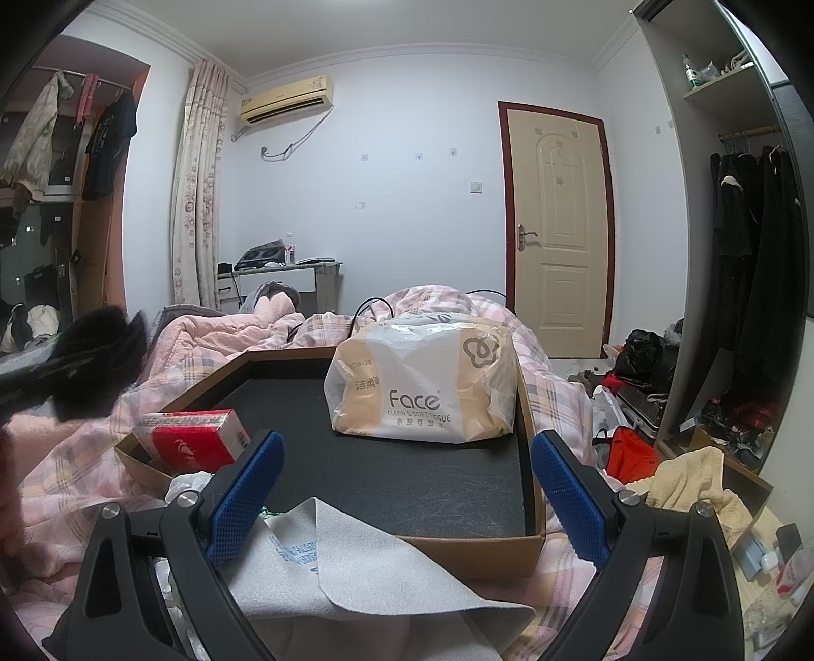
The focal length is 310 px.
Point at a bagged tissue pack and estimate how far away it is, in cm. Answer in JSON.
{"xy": [431, 377], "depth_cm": 21.1}
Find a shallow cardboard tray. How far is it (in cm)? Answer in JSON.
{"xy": [467, 503], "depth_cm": 15.6}
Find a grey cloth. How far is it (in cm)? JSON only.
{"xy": [267, 290], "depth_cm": 87.2}
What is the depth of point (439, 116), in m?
1.863
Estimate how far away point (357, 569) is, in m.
0.085
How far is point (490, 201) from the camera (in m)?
2.022
